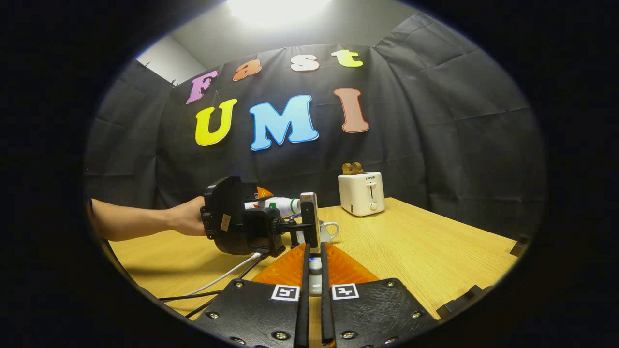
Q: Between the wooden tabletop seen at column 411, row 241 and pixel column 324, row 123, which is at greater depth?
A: Pixel column 324, row 123 sits farther back.
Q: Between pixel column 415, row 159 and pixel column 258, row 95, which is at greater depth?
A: Pixel column 258, row 95 sits farther back.
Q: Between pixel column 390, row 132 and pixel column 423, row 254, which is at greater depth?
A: Pixel column 390, row 132 sits farther back.
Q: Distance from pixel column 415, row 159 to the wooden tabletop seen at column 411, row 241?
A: Roughly 515 millimetres in a straight line.
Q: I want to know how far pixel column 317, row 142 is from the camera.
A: Pixel column 317, row 142 sits about 737 millimetres away.
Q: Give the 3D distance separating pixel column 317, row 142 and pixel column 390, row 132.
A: Approximately 392 millimetres.
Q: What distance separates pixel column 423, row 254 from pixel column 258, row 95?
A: Just about 1060 millimetres.
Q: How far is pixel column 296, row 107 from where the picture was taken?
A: Around 747 millimetres.
